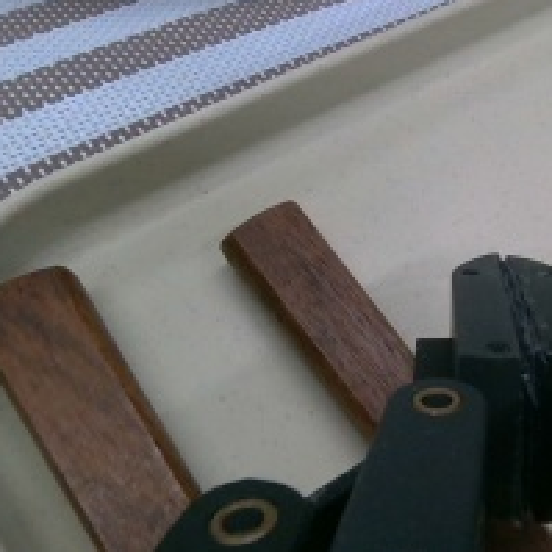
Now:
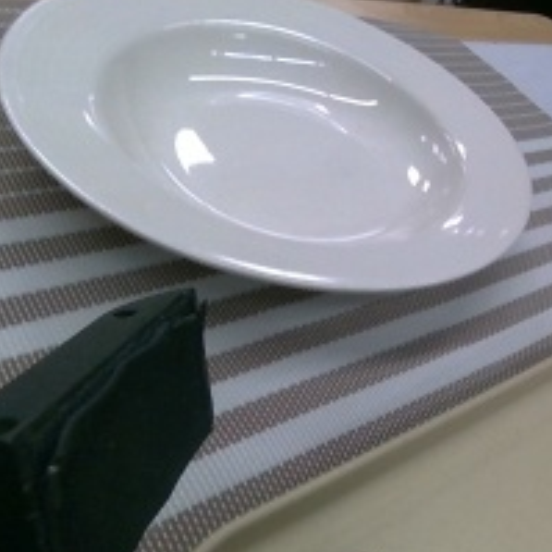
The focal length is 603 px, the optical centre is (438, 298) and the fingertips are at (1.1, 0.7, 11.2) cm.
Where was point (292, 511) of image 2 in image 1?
[151, 170]
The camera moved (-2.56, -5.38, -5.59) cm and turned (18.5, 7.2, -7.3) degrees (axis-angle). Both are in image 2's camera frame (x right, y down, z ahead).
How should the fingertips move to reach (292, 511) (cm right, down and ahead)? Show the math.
In image 1: (151, 170)
Lens distortion: small
Without the rotation = (151, 170) rotated by (-18.5, -7.2, 7.3) degrees = (68, 323)
Parallax in x = 68 - 292 = -224 px
Pixels from centre = 68 - 438 = -370 px
Depth = (focal length * move right - pixels from centre * move ahead) / parallax = (603 * (-2.56) - (-370) * (-5.59)) / (-224) = (-1543.68 - 2068.3) / (-224) = -3611.98 / (-224) = 16.1 cm
Right of the camera = (x - centre x) * depth / focal length = (292 - 438) * 16.1 / 603 = -3.9 cm
Down from the camera = (y - centre y) * depth / focal length = (511 - 298) * 16.1 / 603 = 5.7 cm
From the fingertips = (right, down, depth) - fingertips = (-3.9, 5.7, 16.1) - (1.1, 0.7, 11.2) = (-5.0, 5.0, 4.9) cm
If I closed now, would that point be between the fingertips? no
